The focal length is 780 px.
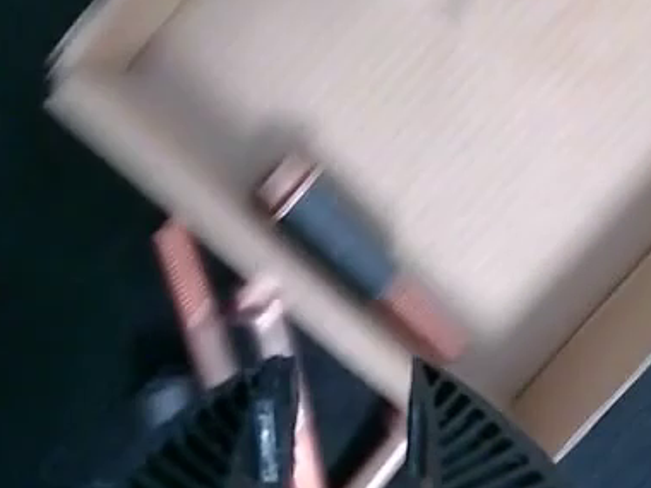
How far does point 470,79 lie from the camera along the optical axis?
0.722 feet

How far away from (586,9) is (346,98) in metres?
0.071

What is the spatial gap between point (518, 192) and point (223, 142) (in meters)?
0.086

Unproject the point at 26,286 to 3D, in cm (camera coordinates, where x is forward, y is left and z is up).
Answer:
(22.9, 8.8, -1.3)

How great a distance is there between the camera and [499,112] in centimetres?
22.2

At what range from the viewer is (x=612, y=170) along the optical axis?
0.226m

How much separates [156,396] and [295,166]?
0.081 meters

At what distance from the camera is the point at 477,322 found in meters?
0.235

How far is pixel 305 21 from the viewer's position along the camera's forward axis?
21.5 cm

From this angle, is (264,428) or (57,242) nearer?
(264,428)

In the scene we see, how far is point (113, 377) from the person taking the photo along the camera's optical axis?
23.5cm

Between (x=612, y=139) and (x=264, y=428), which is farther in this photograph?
(x=612, y=139)

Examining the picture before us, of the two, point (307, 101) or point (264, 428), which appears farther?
point (307, 101)

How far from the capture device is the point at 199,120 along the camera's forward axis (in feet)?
0.721

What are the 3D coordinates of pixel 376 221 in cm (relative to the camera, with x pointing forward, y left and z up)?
(23.0, -1.5, 0.7)

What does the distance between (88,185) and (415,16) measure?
0.344ft

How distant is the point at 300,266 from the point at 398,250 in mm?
36

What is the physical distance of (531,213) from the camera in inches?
8.97

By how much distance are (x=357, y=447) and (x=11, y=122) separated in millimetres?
141

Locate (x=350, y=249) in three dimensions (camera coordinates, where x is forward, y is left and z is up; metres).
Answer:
(0.224, -0.007, -0.001)

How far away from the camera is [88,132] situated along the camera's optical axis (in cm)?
22.4
